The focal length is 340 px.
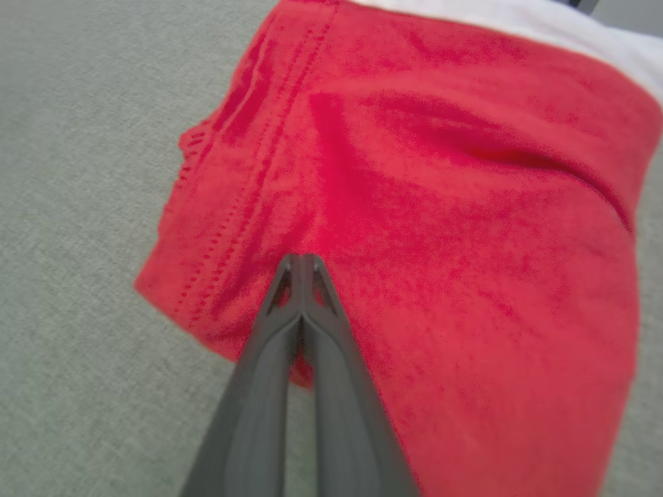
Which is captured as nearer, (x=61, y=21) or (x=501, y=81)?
(x=501, y=81)

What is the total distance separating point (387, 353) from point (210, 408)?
0.06 m

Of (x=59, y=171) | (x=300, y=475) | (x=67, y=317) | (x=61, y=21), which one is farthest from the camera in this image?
(x=61, y=21)

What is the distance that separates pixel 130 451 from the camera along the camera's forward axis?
10.5cm

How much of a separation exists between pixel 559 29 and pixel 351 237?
91 mm

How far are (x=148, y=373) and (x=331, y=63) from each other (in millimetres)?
128

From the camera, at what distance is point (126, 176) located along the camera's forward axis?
0.15 m

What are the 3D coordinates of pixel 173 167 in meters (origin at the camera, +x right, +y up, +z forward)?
(-0.075, 0.039, 0.154)

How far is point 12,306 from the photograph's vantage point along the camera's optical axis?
0.414 ft

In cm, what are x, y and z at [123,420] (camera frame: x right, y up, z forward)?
(-7.1, -5.9, 10.9)

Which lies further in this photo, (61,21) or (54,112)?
(61,21)

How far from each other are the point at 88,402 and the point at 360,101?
141mm

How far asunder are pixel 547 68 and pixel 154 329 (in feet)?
0.52

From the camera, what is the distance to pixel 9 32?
21.8 centimetres

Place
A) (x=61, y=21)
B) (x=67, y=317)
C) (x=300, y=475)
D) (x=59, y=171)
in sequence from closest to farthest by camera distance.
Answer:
1. (x=300, y=475)
2. (x=67, y=317)
3. (x=59, y=171)
4. (x=61, y=21)

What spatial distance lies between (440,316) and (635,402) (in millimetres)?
75

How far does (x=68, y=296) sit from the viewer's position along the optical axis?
12.7 centimetres

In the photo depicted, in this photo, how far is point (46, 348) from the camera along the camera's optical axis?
0.12 meters

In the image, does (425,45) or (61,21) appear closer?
(425,45)

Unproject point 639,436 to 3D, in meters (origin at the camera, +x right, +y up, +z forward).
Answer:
(0.096, -0.059, 0.108)

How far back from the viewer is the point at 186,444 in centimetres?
10.6

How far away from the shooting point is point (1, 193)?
14.9 centimetres

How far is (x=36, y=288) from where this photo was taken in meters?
0.13
